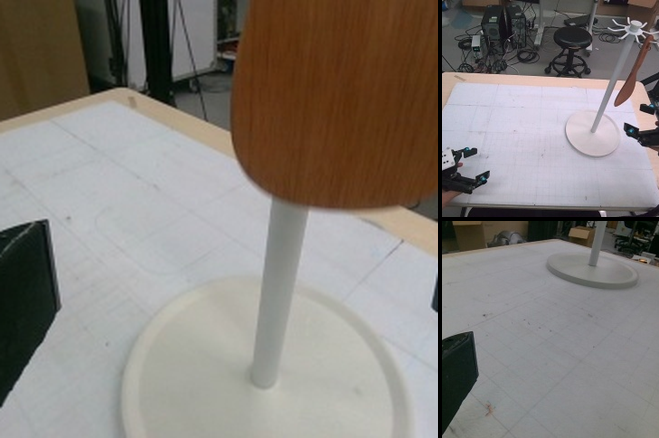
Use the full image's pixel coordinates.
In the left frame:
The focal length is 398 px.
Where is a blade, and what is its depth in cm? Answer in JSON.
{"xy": [364, 101], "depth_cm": 14.0}
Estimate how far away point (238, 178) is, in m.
0.539
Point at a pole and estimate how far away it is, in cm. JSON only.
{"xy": [276, 292], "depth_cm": 22.5}
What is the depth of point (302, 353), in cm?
30.3
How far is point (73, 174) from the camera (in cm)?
55.8
